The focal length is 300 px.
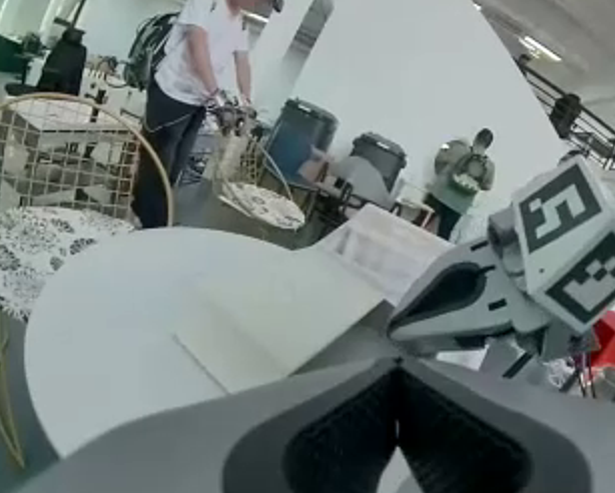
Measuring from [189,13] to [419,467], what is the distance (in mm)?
1651

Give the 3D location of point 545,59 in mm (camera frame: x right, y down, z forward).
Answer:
(5291, -4376, 4730)

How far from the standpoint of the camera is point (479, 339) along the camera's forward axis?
0.625ft

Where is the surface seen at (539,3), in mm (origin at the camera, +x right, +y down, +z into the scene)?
(4800, -5449, 4074)

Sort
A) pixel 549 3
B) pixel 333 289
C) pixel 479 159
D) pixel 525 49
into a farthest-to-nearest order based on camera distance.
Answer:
pixel 525 49 > pixel 549 3 > pixel 479 159 > pixel 333 289

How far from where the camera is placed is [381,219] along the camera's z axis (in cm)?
128.3

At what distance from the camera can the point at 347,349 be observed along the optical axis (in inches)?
13.44

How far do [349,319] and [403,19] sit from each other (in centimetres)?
402.2

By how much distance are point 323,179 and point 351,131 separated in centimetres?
104.4

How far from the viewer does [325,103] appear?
3.432 m

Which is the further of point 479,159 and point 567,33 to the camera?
point 567,33

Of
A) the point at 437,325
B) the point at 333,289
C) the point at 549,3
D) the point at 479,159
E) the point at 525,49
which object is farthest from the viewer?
the point at 525,49

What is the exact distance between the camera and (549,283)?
0.420 feet

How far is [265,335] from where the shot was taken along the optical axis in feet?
0.923

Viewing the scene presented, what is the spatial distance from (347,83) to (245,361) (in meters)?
3.709

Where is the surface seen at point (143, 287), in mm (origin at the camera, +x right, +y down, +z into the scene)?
(-209, 53, 386)

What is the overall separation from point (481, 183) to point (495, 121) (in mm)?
1143

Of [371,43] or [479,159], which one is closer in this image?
[479,159]

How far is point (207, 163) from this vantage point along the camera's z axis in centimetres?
301.3

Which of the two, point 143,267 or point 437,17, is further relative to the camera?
point 437,17

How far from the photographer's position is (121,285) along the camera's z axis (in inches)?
14.64

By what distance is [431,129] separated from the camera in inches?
127.77

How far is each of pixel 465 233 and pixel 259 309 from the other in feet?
12.132
